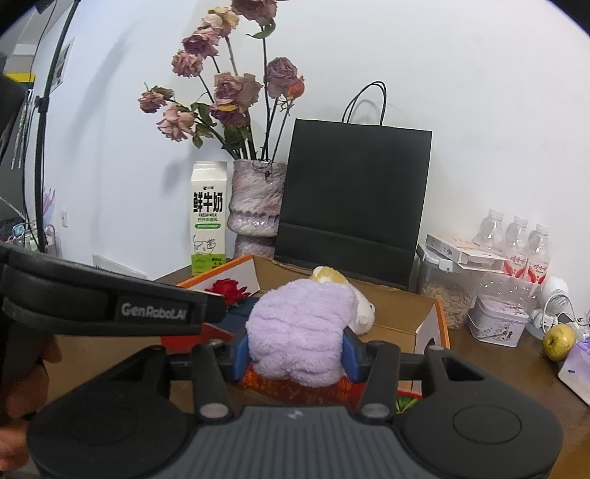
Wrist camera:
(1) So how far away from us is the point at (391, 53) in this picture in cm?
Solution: 42.6 cm
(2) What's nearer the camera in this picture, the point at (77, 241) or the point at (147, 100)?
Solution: the point at (147, 100)
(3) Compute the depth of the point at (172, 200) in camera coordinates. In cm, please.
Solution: 73.9 cm
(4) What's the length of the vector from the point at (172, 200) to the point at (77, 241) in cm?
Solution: 79.5 cm
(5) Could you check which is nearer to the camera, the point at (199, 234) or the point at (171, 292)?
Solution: the point at (171, 292)
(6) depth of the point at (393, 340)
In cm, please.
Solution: 38.7 cm
